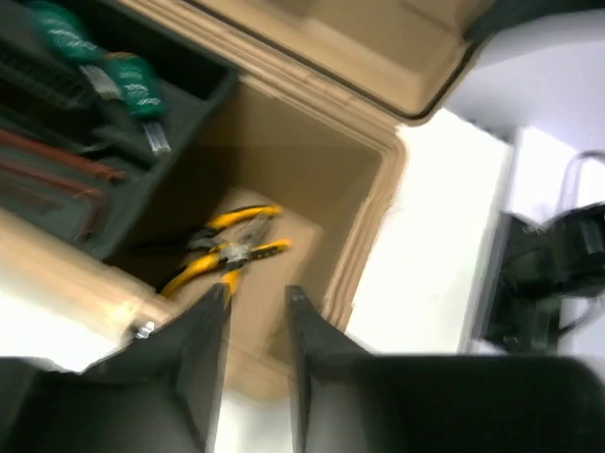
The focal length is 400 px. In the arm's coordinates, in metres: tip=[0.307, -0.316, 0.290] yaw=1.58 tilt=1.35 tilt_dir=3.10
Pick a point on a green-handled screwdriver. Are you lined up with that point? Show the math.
Green-handled screwdriver: at (132, 73)
Going straight down, the gripper lands at: (204, 386)
Offset right in the image ≈ -0.093 m
Offset up in the image ≈ 0.237 m
Image right, in the arm's axes = (cos(yaw), sin(yaw)) = (cos(1.58), sin(1.58)) = (-0.009, 1.000)
Image up, in the arm's axes = (-sin(yaw), cos(yaw)) = (-1.000, -0.009)
Move = offset right × image right + offset up × image up = -0.093 × (-0.009, 1.000) + 0.237 × (-1.000, -0.009) = (-0.236, -0.095) m
Goal = tip + move = (0.307, -0.316) + (-0.236, -0.095) = (0.071, -0.411) m
Length of the move = √((-0.236)² + (-0.095)²) = 0.254 m
Lined up (within 0.02 m)? 0.254 ≥ 0.02, so no
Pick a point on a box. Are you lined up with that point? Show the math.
Box: at (338, 70)
Going straight down, the gripper lands at: (204, 386)
Offset right in the image ≈ 0.079 m
Offset up in the image ≈ 0.234 m
Image right, in the arm's axes = (cos(yaw), sin(yaw)) = (cos(1.58), sin(1.58)) = (-0.009, 1.000)
Image up, in the arm's axes = (-sin(yaw), cos(yaw)) = (-1.000, -0.009)
Move = offset right × image right + offset up × image up = 0.079 × (-0.009, 1.000) + 0.234 × (-1.000, -0.009) = (-0.235, 0.077) m
Goal = tip + move = (0.307, -0.316) + (-0.235, 0.077) = (0.072, -0.239) m
Length of the move = √((-0.235)² + 0.077²) = 0.247 m
Lined up (within 0.02 m)? 0.247 ≥ 0.02, so no
